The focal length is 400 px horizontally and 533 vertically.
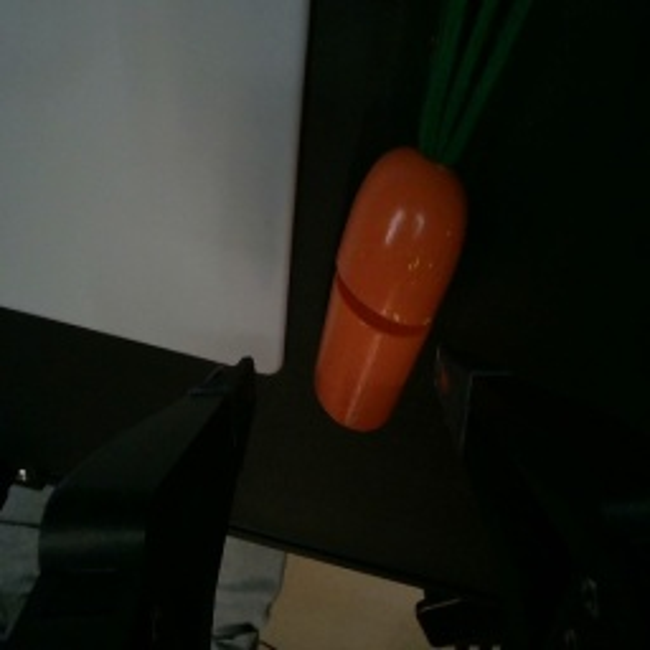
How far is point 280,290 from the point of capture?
0.554 feet

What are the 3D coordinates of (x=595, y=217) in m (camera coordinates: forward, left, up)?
(0.138, -0.094, 0.028)

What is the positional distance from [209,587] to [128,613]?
0.039 m

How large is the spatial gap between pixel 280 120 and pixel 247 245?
0.040 meters

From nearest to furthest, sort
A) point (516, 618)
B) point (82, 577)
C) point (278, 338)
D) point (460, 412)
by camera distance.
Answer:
point (82, 577) → point (516, 618) → point (460, 412) → point (278, 338)

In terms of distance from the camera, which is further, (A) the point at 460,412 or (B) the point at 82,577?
(A) the point at 460,412

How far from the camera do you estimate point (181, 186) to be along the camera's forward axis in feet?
0.514

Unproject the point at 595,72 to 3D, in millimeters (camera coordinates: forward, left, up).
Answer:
(121, -82, 58)

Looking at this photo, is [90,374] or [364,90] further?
[90,374]

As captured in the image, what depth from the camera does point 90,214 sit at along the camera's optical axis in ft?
0.556

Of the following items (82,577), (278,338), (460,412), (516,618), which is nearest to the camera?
(82,577)

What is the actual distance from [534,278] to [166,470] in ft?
0.449

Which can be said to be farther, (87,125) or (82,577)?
(87,125)

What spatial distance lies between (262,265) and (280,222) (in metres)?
0.017

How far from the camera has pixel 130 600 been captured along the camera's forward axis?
0.068 metres

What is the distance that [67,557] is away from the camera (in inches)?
2.75

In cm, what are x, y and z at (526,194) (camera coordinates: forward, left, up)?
(13.9, -7.0, 3.4)

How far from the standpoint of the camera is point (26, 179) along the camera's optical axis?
168 mm

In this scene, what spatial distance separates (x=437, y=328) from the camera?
168 mm

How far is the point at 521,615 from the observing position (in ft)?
0.328

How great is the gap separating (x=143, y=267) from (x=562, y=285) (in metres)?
0.173

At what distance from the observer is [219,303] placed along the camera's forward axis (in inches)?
6.95
